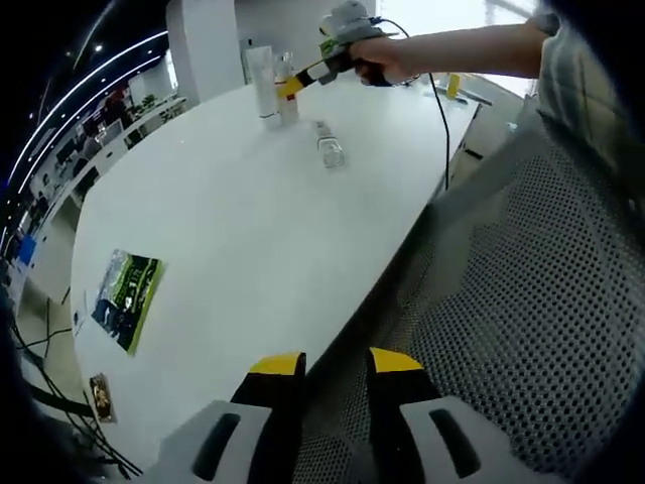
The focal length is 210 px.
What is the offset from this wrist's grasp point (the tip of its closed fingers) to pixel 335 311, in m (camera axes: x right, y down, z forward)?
(0.004, -0.006, 0.039)

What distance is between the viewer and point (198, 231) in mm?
216

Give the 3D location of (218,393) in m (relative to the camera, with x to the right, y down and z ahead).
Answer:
(-0.090, 0.109, 0.123)

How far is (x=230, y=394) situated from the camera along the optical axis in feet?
0.405

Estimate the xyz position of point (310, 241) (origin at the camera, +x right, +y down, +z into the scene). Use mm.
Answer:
(-21, -13, 201)

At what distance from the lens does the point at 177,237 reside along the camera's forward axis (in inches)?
8.35

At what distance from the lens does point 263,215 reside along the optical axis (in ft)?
0.733

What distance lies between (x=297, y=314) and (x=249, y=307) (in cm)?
4.2

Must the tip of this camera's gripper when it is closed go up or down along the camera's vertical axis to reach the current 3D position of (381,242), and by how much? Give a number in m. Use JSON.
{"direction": "up", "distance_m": 0.062}

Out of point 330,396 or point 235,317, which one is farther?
point 235,317

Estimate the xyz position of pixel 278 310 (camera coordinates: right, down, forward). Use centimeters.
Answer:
(-4.4, 4.5, 16.4)

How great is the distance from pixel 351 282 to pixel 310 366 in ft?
0.247

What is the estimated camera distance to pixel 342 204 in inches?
9.03

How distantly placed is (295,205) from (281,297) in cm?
10.9

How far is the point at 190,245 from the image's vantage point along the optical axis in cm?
20.4

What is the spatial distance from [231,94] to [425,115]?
88.5 centimetres

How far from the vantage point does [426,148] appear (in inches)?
12.28

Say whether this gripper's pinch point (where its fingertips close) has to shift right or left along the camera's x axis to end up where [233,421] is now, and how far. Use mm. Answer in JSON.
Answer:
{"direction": "left", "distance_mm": 30}

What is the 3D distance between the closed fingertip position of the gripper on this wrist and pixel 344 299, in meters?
0.048

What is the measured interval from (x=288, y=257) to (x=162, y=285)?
0.149m

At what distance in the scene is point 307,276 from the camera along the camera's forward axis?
0.181 meters

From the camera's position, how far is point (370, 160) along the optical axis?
0.924 feet

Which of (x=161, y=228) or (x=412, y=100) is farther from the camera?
(x=412, y=100)

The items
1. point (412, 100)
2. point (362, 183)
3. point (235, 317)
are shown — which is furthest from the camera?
point (412, 100)

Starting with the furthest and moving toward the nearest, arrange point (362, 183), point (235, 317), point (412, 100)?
point (412, 100) > point (362, 183) > point (235, 317)

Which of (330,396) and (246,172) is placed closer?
(330,396)

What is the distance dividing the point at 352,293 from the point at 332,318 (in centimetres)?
2.6
